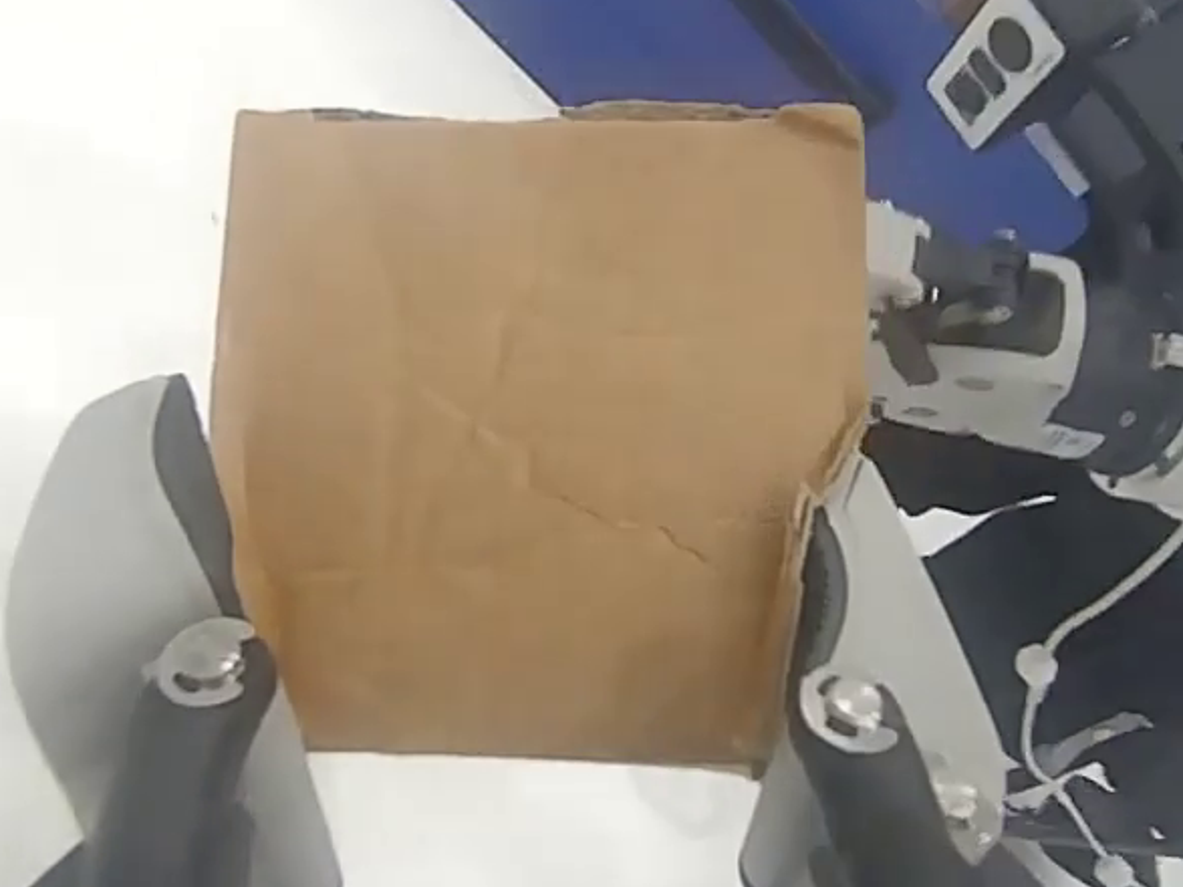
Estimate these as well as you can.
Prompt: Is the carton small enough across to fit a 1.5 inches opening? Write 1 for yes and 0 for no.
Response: 0

